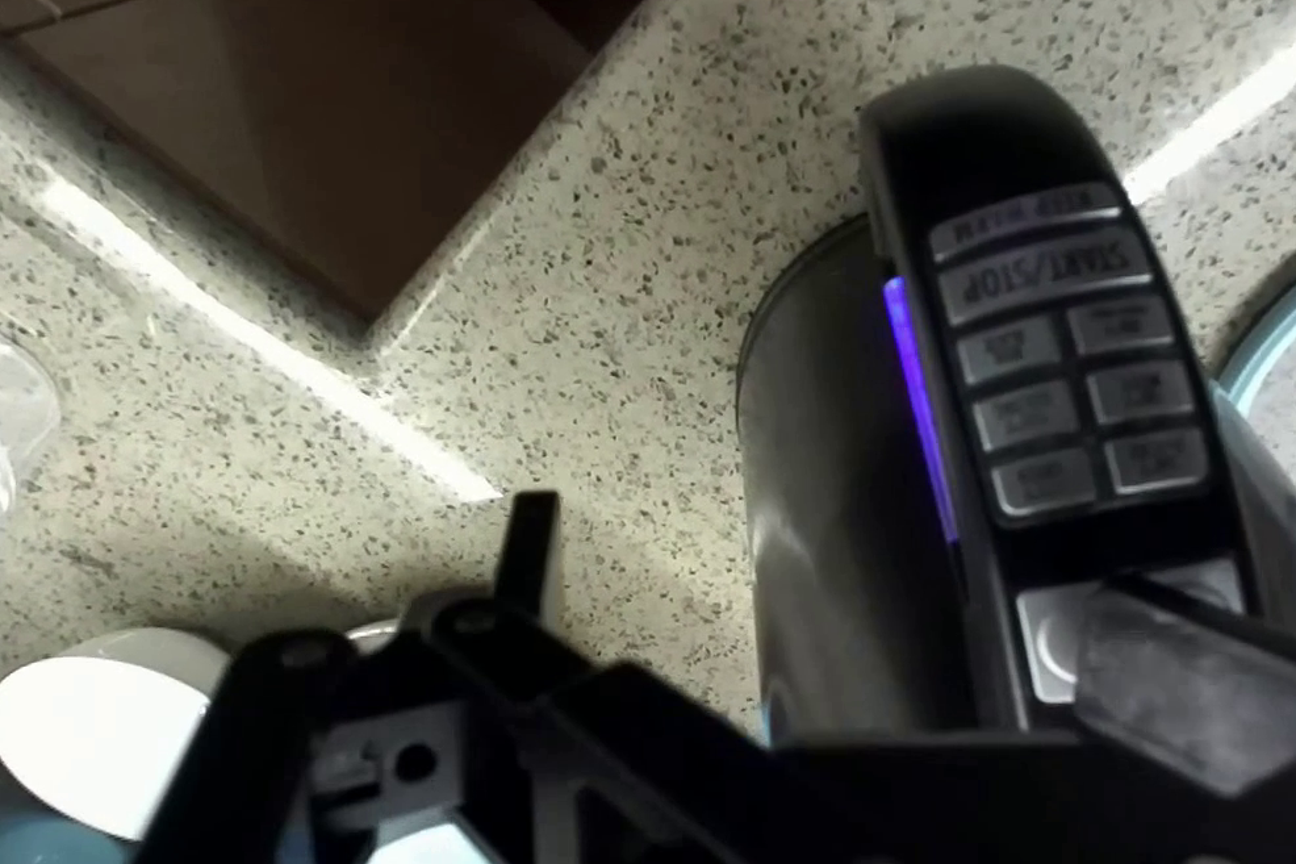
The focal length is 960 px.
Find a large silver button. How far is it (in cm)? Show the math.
Pixel: (1141, 391)
Edges: (1091, 398), (1189, 384)
Size in pixels = sqrt((1189 - 1091)^2 + (398 - 384)^2) = 99 px
Physical size ≈ 1.4 cm
Distance = focal length * physical size / size in pixels = 960 * 1.4 / 99 = 13.6 cm
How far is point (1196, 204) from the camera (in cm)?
32.9
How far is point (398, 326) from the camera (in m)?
0.38
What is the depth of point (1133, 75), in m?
0.31
